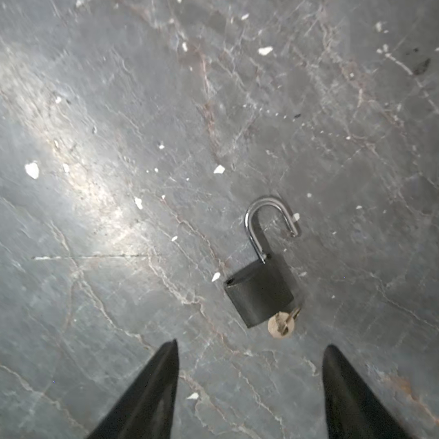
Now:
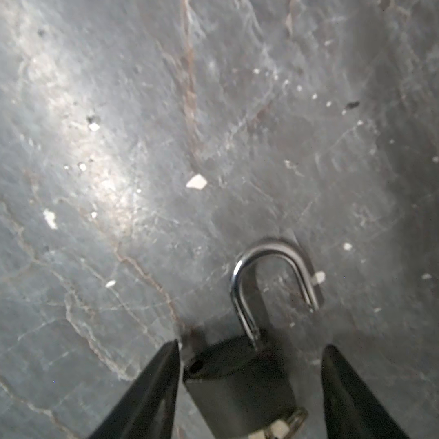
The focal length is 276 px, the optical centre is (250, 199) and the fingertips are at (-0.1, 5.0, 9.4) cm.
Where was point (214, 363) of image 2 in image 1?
[240, 276]
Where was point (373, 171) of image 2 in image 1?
[315, 149]
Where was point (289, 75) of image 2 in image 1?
[261, 105]
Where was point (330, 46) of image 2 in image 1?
[280, 88]
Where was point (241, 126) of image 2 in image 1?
[240, 135]
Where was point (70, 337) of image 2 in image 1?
[151, 278]
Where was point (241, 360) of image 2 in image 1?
[256, 270]
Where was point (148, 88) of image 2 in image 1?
[189, 122]
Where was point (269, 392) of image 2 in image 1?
[275, 290]
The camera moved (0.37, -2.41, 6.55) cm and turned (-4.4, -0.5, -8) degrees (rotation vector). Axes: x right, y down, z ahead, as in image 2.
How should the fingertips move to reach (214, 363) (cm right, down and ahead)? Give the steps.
Same point in image 1: (240, 276)
Lens distortion: small
Without the rotation = (240, 276) rotated by (4.4, 0.5, 8) degrees = (234, 252)
Parallax in y = 252 − 363 = -111 px
Pixels from centre = 252 − 199 = 53 px
Depth = (focal length × move down − pixels from centre × move ahead) ÷ parallax = (276 × (-2.41) − 53 × 6.55) ÷ (-111) = (-665.16 − 347.15) ÷ (-111) = -1012.31 ÷ (-111) = 9.1 cm
Right of the camera ≈ -1.2 cm
Down from the camera ≈ 5.1 cm
From the fingertips = (right, down, depth) − fingertips = (-1.2, 5.1, 9.1) − (-0.1, 5.0, 9.4) = (-1.1, 0.1, -0.3) cm
Would the fingertips close on that exact spot? yes
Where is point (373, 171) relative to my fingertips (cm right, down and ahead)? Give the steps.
Same point in image 1: (315, 149)
Lens distortion: small
Without the rotation = (315, 149) rotated by (4.4, 0.5, 8) degrees = (327, 137)
Parallax in x = 327 − 373 = -46 px
Pixels from centre = 327 − 250 = 77 px
Depth = (focal length × move right − pixels from centre × move ahead) ÷ parallax = (276 × 0.37 − 77 × 6.55) ÷ (-46) = (102.12 − 504.35) ÷ (-46) = -402.23 ÷ (-46) = 8.7 cm
Right of the camera = (x − centre x) × depth ÷ focal length = (373 − 250) × 8.7 ÷ 276 = 3.9 cm
Down from the camera = (y − centre y) × depth ÷ focal length = (171 − 199) × 8.7 ÷ 276 = -0.9 cm
From the fingertips = (right, down, depth) − fingertips = (3.9, -0.9, 8.7) − (-0.1, 5.0, 9.4) = (4.0, -5.9, -0.7) cm
Would the fingertips close on that exact spot? no
